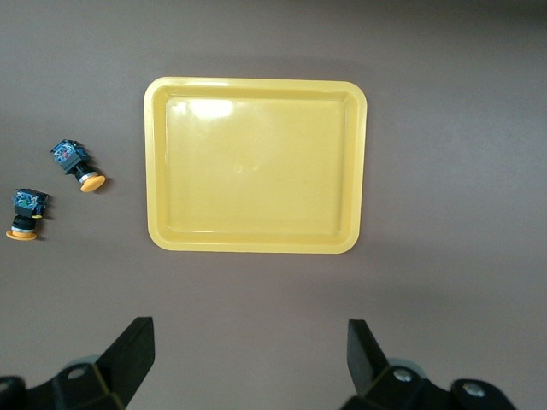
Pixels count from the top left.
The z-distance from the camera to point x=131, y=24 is 19.7 inches.
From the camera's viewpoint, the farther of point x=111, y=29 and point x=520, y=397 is point x=520, y=397.
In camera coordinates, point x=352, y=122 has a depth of 20.0 inches.
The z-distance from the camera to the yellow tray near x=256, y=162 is 21.0 inches.
